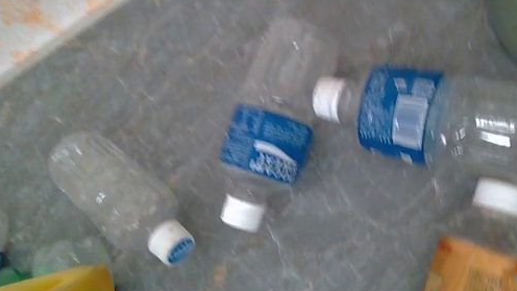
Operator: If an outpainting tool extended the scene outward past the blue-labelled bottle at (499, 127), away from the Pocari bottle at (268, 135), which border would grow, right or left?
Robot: Right.
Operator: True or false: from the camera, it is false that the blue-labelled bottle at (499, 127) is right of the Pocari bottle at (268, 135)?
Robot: False.
